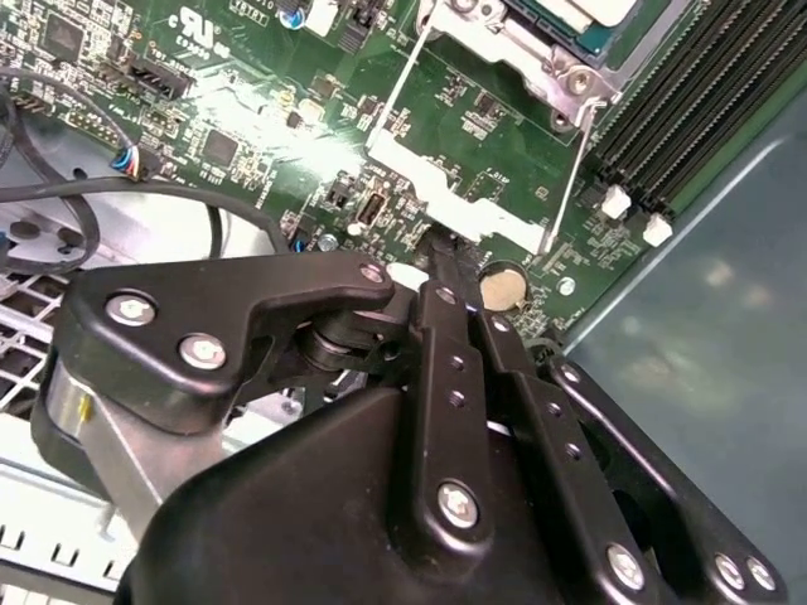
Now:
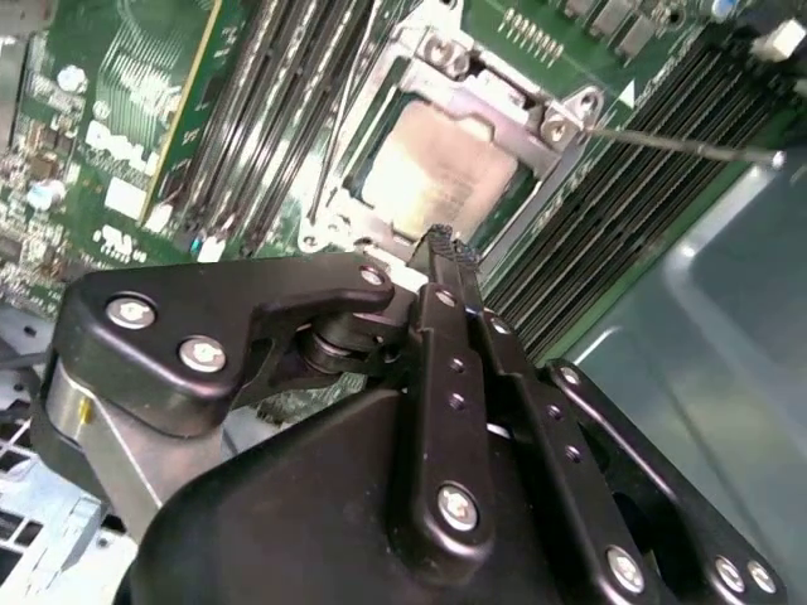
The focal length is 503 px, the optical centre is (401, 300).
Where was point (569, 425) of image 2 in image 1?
on the gripper
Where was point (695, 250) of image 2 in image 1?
out of view
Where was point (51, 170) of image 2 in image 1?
out of view
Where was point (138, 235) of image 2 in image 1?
[223, 19]
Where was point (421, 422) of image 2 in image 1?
on the gripper
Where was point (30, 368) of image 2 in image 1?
[85, 202]
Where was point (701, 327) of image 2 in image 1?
out of view
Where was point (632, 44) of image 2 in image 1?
out of view
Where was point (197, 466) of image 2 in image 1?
on the gripper
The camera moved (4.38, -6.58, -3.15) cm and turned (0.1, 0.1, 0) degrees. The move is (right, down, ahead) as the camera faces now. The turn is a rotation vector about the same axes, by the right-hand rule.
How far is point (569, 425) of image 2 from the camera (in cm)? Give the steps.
Match in image 1: it moves with the camera, so can't triangulate
Depth ≈ 9.3 cm
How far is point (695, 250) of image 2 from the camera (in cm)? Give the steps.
Match in image 1: out of view, so can't triangulate
Depth ≈ 18.5 cm
